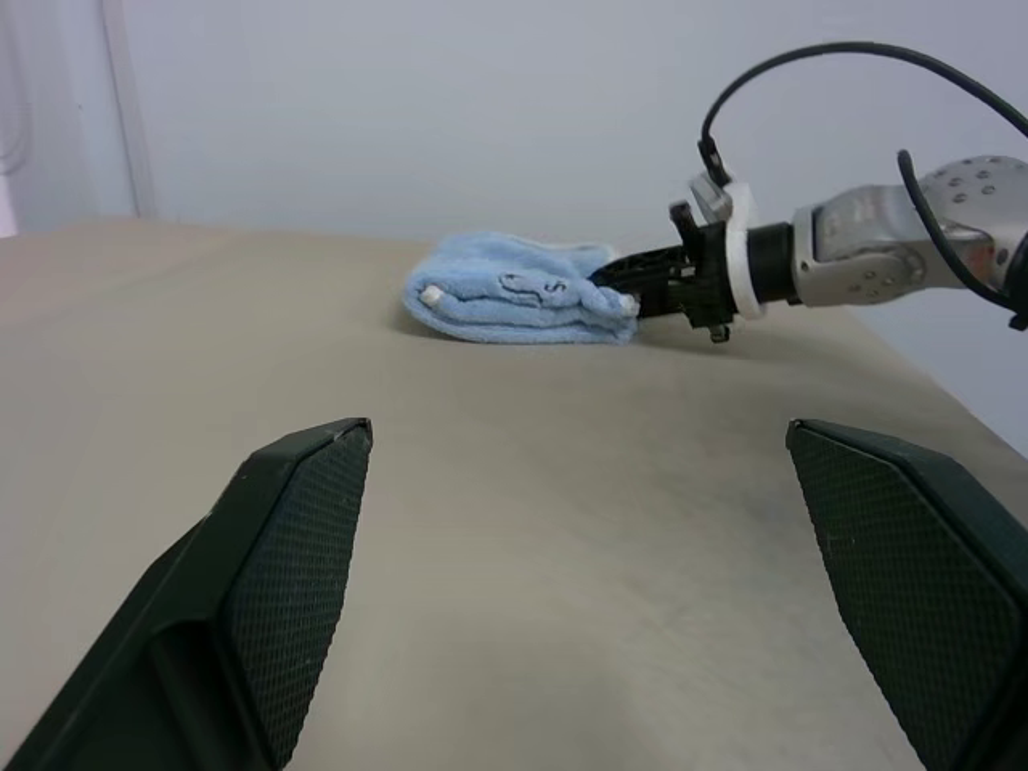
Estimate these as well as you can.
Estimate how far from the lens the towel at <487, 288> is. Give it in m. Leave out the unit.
0.408
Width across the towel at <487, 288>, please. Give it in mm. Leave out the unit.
134
